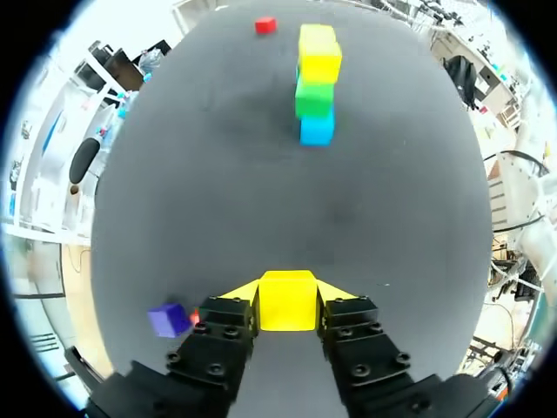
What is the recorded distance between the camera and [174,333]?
0.128m

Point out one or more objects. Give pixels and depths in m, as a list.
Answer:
- purple cube (168, 320): 0.130 m
- yellow cube (286, 300): 0.097 m

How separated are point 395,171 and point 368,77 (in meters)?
0.156

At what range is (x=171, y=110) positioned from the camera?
200mm

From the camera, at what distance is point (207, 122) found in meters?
0.191

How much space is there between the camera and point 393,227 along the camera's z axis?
16.5cm

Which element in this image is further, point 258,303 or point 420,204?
point 420,204

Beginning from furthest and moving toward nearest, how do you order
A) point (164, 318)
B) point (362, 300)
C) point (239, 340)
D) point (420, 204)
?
point (420, 204) → point (164, 318) → point (362, 300) → point (239, 340)

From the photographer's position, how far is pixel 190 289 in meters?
0.162

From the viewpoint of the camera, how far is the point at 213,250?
16.8 centimetres

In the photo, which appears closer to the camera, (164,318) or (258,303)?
(258,303)

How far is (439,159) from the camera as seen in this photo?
0.174m

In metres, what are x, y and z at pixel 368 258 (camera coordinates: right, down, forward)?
(0.079, 0.044, 0.162)

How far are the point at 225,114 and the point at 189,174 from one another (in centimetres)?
8.5

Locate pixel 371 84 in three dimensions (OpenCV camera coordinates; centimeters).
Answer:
(12.0, -18.5, 19.5)

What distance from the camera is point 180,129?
19.2 centimetres

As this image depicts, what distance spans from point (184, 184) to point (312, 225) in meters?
0.145

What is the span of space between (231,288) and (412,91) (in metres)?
0.372
